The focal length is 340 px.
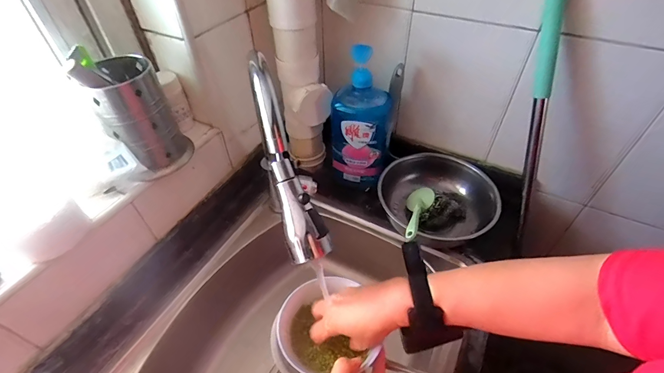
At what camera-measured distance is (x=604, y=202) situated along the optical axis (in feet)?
2.189

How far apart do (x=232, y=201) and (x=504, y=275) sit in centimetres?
49.2

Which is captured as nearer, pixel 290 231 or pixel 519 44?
pixel 290 231

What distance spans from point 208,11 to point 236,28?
0.063m

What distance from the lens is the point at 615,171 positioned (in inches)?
24.89

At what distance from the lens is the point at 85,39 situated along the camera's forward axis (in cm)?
56.1

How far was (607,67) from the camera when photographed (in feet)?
1.748

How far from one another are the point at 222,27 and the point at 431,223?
50.9 centimetres

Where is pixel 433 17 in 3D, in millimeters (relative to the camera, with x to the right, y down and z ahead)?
(176, -293, 587)

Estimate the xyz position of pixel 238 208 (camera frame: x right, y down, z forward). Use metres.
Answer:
(-0.186, 0.044, 0.670)

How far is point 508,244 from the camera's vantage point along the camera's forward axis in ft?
2.426

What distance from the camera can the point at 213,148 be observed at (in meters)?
0.623

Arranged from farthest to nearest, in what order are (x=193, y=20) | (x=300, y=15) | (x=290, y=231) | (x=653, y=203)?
(x=653, y=203)
(x=300, y=15)
(x=193, y=20)
(x=290, y=231)

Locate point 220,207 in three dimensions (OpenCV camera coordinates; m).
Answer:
(-0.216, 0.042, 0.657)

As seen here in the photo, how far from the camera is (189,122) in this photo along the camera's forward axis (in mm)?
600

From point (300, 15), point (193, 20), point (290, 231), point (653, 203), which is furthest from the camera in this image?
point (653, 203)

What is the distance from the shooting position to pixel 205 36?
1.733 feet

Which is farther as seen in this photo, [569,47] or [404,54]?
[404,54]

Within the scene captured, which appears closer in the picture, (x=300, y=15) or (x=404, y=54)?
(x=300, y=15)

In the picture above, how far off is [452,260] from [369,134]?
10.90 inches

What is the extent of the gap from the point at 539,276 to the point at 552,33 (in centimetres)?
40.2

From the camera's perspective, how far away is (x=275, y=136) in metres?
0.388

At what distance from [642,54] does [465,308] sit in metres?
0.465
